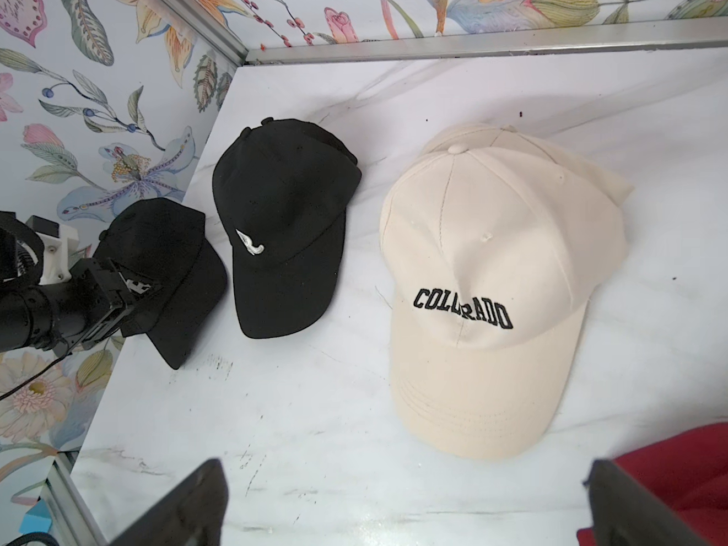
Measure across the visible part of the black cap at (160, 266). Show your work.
Physical span: about 20.9 cm
Endpoints: (136, 202), (191, 350)
Span in the image = sqrt((191 - 136)^2 + (350 - 202)^2) = 158 px
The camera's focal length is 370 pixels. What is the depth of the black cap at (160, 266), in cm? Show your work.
Distance from the camera = focal length * physical span / span in the image = 370 * 20.9 / 158 = 48.9 cm
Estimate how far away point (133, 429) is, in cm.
54.5
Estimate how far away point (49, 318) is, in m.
0.365
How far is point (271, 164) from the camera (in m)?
0.376
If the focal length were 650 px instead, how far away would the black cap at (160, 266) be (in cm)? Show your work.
Distance from the camera = focal length * physical span / span in the image = 650 * 20.9 / 158 = 86.0 cm
